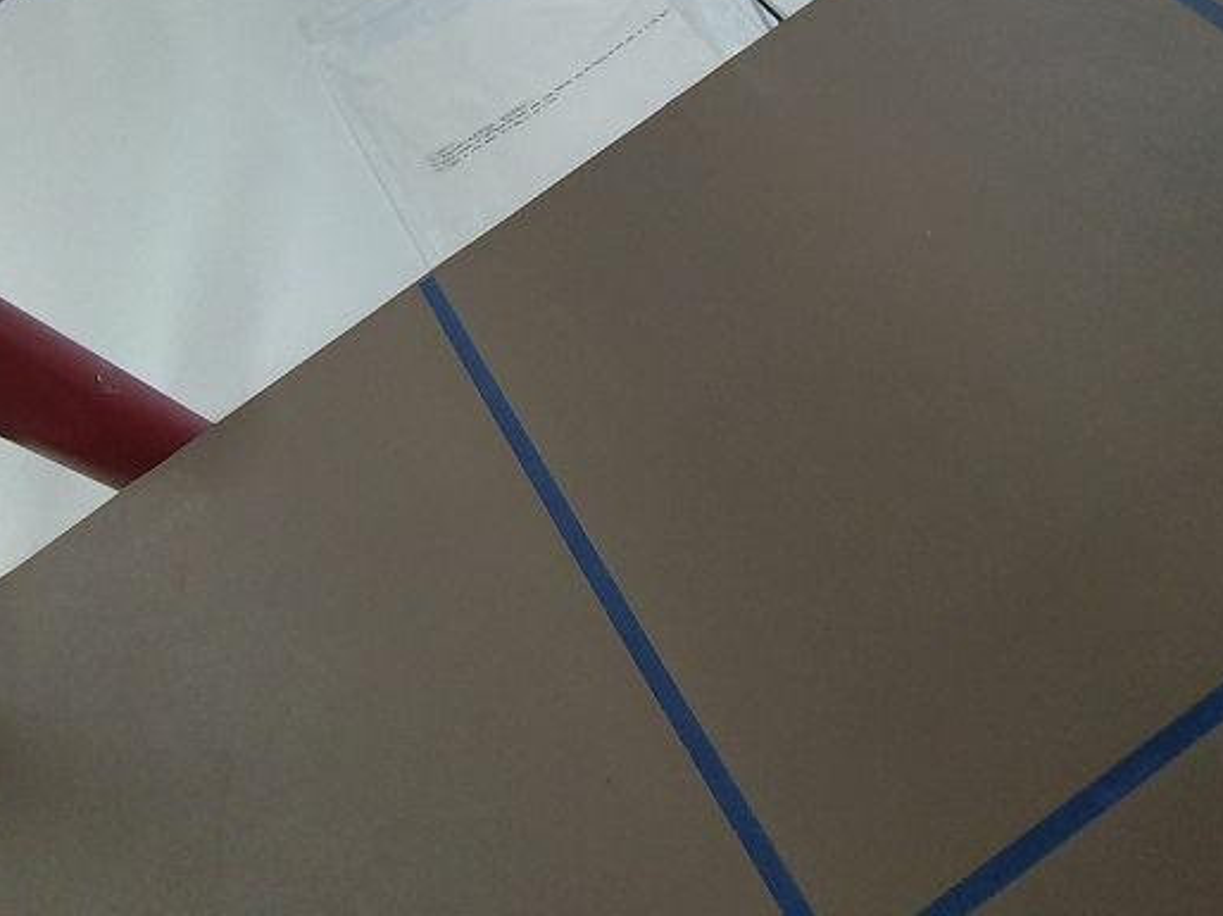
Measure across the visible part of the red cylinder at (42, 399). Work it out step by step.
Actual size ≈ 6.1 cm
Opposite edges: (17, 443), (76, 343)
Size in the image = √((76 - 17)² + (443 - 343)²) = 116 px
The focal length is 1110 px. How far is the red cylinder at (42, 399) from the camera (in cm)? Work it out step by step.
Distance from the camera = focal length × actual size / size in the image = 1110 × 6.1 / 116 = 58.4 cm
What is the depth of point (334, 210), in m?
0.81
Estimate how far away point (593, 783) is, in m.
0.46
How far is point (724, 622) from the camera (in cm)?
47.4
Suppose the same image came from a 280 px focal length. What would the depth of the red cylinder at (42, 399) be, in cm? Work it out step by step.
Distance from the camera = focal length × actual size / size in the image = 280 × 6.1 / 116 = 14.7 cm
